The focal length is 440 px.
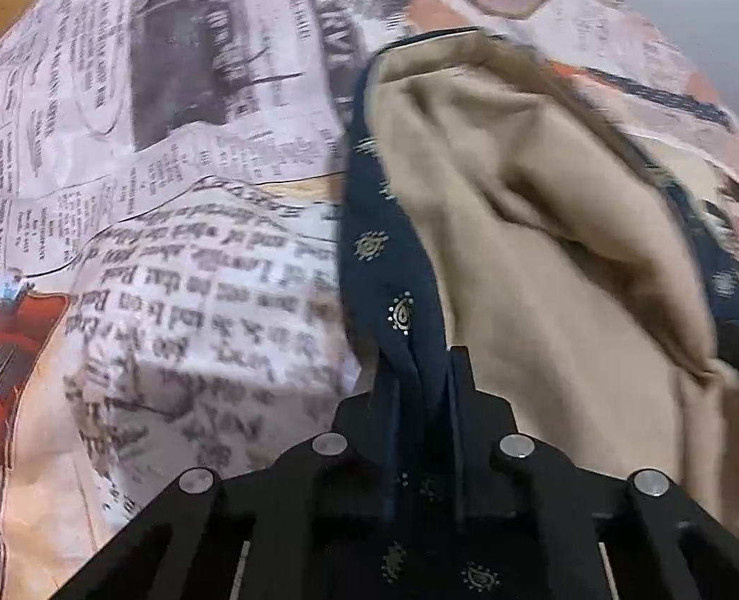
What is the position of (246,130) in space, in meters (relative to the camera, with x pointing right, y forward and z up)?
(-0.062, 0.196, 0.080)

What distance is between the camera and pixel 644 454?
114mm

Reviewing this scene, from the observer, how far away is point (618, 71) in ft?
0.976

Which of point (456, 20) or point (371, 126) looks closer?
point (371, 126)

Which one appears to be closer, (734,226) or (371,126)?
(371,126)

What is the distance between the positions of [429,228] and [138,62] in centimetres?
18.7

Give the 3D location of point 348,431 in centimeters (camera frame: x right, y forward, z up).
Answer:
(-0.5, 8.7, -2.7)

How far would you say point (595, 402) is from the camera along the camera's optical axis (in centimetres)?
11.9

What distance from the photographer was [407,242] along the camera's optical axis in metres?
0.126

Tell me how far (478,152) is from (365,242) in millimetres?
58

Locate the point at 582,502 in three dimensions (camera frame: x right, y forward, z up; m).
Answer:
(0.034, 0.061, -0.035)

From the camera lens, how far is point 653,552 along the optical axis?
0.049 meters

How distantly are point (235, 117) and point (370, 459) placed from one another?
7.10 inches

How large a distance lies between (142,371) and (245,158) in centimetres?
10.5

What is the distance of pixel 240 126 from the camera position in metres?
0.196

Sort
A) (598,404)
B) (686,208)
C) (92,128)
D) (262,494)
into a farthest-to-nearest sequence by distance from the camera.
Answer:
1. (92,128)
2. (686,208)
3. (598,404)
4. (262,494)

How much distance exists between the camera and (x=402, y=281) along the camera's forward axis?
0.121m

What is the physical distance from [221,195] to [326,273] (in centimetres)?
5.8

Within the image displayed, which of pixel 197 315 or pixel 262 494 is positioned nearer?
pixel 262 494

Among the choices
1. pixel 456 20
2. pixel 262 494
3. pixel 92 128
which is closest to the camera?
pixel 262 494

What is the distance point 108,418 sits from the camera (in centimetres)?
12.5

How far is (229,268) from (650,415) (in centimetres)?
14.7

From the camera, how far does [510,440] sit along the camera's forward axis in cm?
7.8
